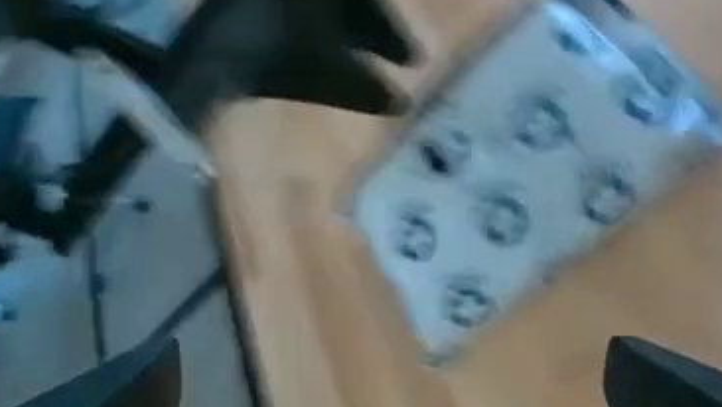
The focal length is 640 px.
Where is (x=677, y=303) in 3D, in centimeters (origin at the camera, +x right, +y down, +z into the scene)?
(12.6, 4.0, 25.3)

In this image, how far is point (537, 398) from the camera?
0.274 metres

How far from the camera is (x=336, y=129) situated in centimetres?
40.5

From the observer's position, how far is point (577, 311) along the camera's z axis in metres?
0.276

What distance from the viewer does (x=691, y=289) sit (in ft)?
0.826

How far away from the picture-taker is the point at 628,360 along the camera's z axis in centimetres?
10.0

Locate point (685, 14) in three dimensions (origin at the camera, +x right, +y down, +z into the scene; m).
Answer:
(0.139, -0.080, 0.283)

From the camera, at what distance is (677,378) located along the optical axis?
87 mm

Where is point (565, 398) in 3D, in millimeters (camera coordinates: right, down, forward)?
(87, 83, 267)

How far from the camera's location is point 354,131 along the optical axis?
0.395m

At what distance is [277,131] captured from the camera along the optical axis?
0.446m

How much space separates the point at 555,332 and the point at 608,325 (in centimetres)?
2.3

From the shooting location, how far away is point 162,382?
9.3cm

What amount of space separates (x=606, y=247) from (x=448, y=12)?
16.5cm

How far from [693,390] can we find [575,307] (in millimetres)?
201

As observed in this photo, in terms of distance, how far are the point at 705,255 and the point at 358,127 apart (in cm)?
20.7
